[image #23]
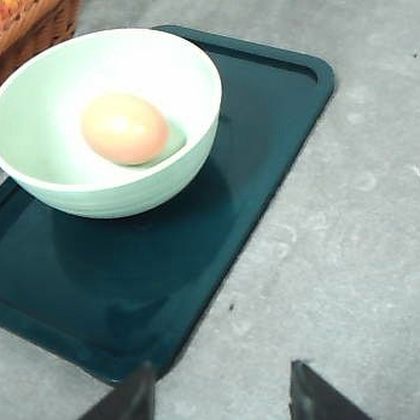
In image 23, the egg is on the left.
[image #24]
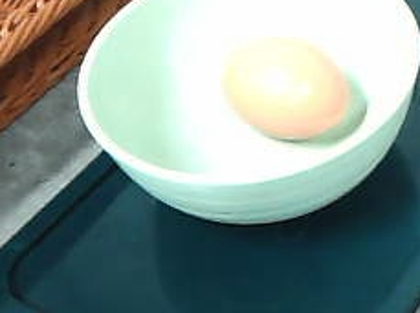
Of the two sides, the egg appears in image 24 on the right.
